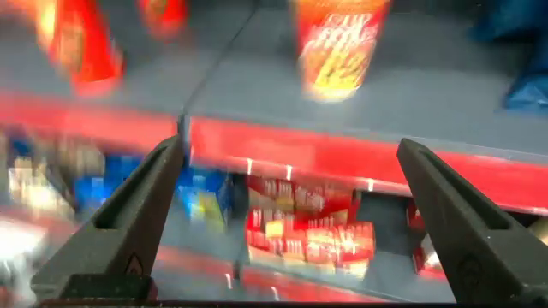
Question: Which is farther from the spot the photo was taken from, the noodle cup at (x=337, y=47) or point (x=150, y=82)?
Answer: I'd go with point (x=150, y=82).

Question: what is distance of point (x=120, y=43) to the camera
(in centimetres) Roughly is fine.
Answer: About 40 centimetres from the camera.

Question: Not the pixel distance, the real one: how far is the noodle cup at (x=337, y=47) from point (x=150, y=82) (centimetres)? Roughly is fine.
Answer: Close to 22 centimetres.

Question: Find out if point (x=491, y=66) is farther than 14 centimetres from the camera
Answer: Yes

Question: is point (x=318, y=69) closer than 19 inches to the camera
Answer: Yes

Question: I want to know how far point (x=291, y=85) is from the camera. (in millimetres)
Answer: 320 millimetres or so.

